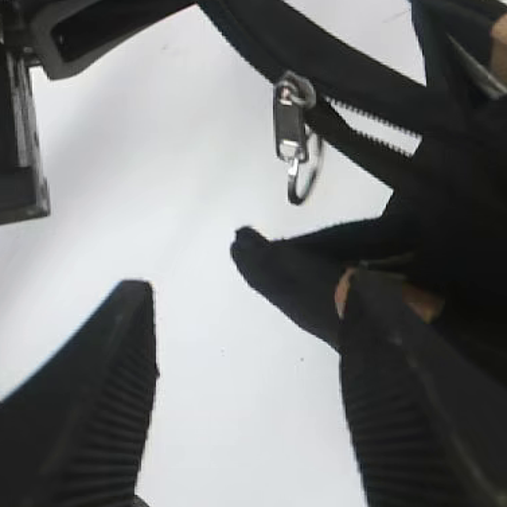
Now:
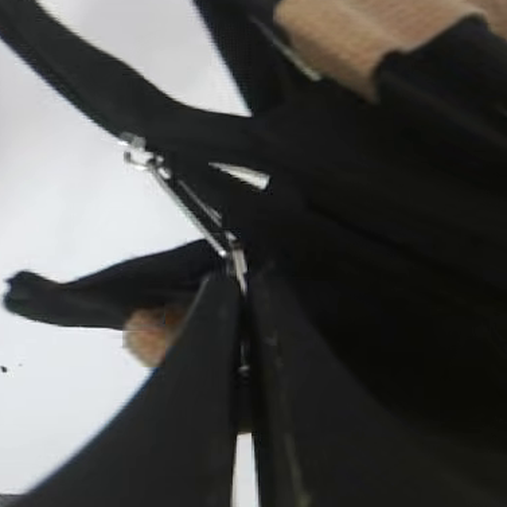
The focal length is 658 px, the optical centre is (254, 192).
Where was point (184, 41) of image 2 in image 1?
hidden
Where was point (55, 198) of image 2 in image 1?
[180, 206]
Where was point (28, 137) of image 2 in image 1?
[163, 150]
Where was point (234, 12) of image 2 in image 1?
[456, 28]
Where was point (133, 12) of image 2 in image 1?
hidden
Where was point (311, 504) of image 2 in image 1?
on the gripper
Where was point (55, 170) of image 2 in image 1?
[184, 181]
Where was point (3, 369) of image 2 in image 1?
hidden
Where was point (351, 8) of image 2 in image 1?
out of view
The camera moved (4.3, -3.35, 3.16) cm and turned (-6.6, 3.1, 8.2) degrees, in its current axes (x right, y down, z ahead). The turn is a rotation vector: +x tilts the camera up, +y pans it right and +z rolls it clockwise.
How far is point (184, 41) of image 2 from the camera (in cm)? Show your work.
Match in image 1: hidden, so can't triangulate
Estimated depth ~ 34.9 cm
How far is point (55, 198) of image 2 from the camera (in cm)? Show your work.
Match in image 1: (180, 206)
Lens distortion: small
Corrected for the turn = (180, 206) rotated by (6.6, -3.1, -8.2) degrees = (141, 143)
Shift in x = 141 - 55 = 86 px
Pixels from centre = 141 - 254 = -113 px
Depth = (focal length * move right - pixels from centre * move ahead) / shift = (658 * 4.3 - (-113) * 3.16) / 86 = (2829.4 - (-357.08)) / 86 = 3186.48 / 86 = 37.1 cm
